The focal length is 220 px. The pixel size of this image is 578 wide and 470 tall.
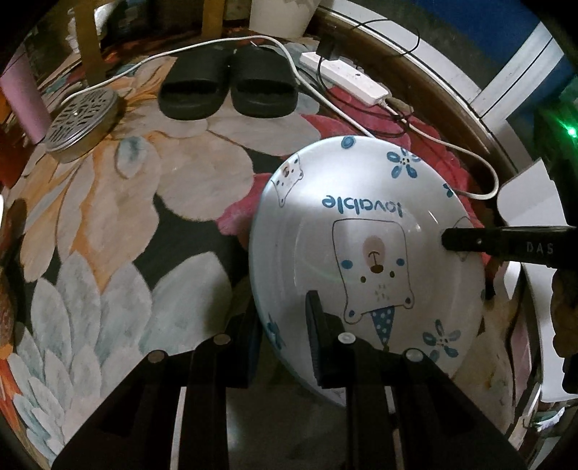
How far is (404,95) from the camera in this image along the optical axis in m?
0.410

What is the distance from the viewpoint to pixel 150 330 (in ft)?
0.507

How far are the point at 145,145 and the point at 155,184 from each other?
6.8 centimetres

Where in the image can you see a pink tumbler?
(21, 97)

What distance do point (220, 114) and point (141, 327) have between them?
26.7 cm

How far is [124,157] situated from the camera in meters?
0.201

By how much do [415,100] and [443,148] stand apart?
0.471 ft

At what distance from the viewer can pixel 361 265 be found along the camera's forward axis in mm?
147

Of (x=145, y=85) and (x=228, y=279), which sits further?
(x=145, y=85)

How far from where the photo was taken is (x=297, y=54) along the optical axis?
366 millimetres

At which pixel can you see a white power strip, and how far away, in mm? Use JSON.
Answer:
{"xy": [343, 75], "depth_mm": 323}

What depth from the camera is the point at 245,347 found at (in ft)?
0.248

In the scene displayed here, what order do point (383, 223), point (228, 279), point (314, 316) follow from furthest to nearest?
point (228, 279) → point (383, 223) → point (314, 316)

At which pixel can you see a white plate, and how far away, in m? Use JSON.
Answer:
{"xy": [361, 230], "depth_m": 0.153}

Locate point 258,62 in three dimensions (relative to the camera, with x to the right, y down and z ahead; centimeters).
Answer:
(-4.3, -26.1, 24.4)

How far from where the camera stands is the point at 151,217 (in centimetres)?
18.8

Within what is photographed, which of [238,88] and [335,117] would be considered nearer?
[238,88]

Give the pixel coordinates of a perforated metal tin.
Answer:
(82, 122)

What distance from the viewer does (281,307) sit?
0.115 meters

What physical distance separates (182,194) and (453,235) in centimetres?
25.4

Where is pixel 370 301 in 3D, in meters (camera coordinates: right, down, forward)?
(0.056, 0.041, 0.141)
